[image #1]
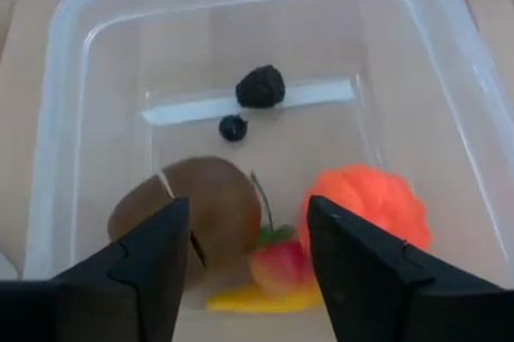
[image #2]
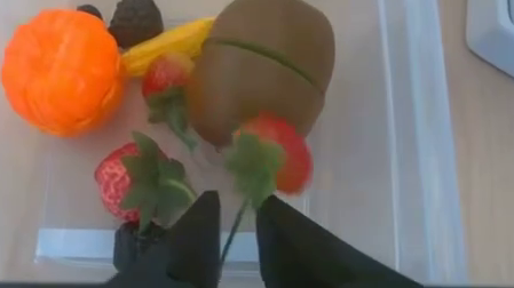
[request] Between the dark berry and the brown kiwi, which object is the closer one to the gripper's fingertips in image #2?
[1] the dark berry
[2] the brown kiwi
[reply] 2
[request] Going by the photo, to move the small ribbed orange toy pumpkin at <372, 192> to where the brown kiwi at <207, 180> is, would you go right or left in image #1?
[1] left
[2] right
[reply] 1
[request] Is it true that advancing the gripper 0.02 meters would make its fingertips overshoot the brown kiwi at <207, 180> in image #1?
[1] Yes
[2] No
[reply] 2
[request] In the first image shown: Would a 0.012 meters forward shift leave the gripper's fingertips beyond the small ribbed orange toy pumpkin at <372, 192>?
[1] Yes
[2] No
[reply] 2
